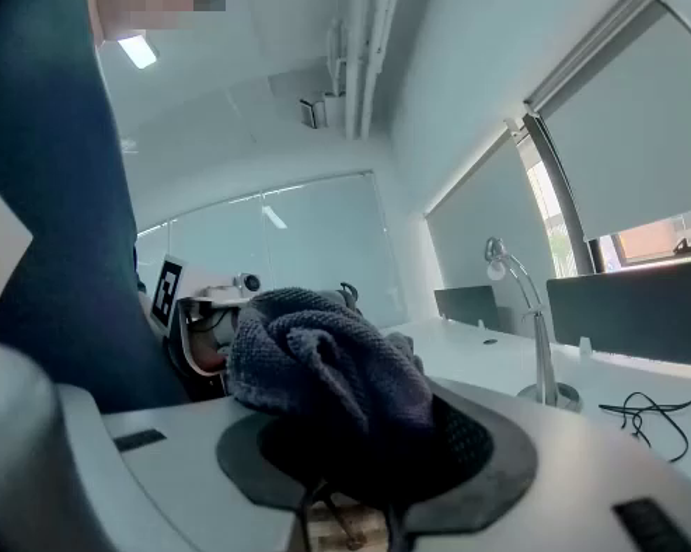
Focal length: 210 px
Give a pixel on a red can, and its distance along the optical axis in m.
I don't see a red can.
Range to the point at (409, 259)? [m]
roughly 1.98 metres
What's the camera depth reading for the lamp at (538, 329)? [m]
roughly 0.32 metres
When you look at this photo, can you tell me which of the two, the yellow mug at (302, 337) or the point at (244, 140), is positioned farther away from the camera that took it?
No yellow mug in view, so I can't say.
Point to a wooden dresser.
No wooden dresser in view, so I can't say.
